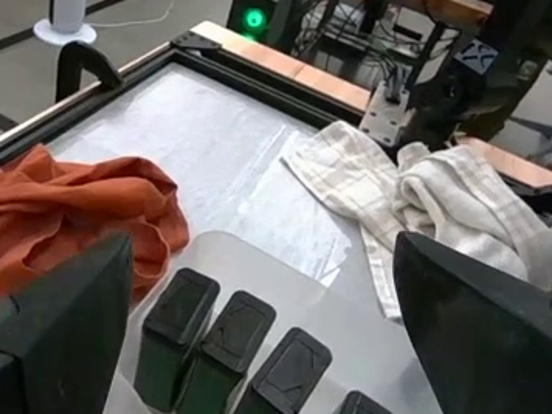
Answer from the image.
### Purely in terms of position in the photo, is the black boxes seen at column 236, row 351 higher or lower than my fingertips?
lower

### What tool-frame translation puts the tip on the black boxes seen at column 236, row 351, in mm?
left: 3 mm / down: 146 mm / forward: 145 mm

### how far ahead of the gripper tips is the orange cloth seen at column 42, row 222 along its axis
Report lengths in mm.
245 mm

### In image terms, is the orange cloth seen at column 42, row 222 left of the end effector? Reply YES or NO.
YES

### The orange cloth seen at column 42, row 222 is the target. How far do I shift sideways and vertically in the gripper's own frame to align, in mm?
left: 148 mm / down: 111 mm

